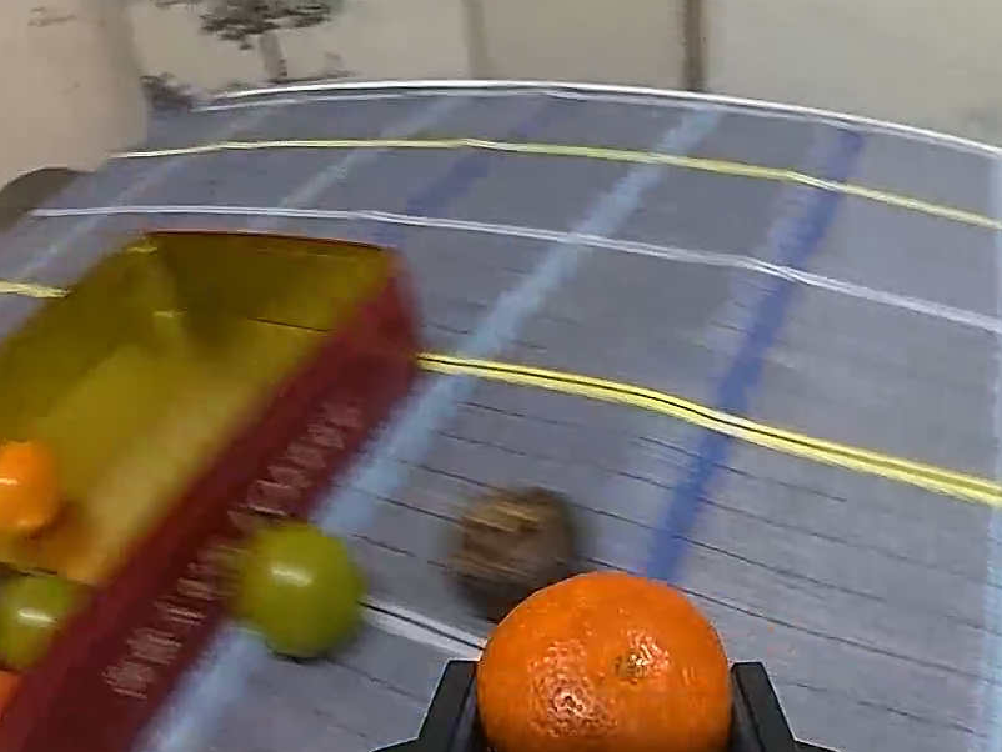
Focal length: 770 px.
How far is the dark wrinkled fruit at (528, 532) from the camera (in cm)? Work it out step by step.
Physical size ≈ 3.9 cm
Edge pixels: (450, 580), (574, 505)
Apparent size = sqrt((574 - 450)^2 + (580 - 505)^2) = 145 px
Distance = focal length * physical size / apparent size = 770 * 3.9 / 145 = 20.7 cm
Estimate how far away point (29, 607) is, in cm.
18.1
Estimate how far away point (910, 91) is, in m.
0.71
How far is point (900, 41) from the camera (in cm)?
67.6
